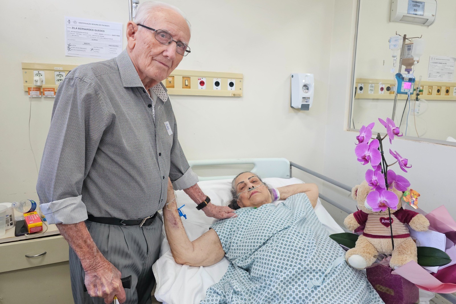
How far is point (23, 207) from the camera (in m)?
1.83
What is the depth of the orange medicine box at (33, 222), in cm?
160.6
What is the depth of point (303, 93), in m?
2.34
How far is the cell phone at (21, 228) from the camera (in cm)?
160.2
